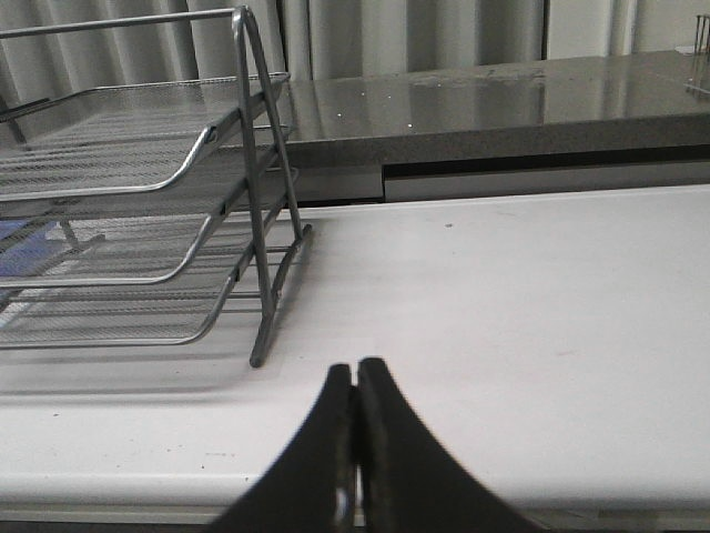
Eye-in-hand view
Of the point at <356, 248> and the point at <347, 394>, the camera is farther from the point at <356, 248>.
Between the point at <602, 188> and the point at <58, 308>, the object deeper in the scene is the point at <602, 188>.
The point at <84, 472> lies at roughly 36 centimetres from the camera.
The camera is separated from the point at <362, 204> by 76 centimetres.
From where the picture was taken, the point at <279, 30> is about 126 centimetres away.
